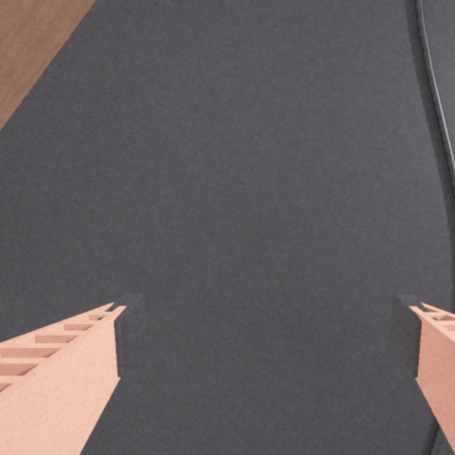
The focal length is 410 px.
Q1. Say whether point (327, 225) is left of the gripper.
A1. No

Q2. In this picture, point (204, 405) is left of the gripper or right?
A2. Left

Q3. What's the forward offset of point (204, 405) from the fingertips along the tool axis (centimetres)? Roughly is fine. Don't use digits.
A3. Eight centimetres

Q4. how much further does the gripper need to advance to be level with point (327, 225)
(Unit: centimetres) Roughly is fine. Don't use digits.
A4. Nine centimetres

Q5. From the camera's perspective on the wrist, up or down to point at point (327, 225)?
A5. Up

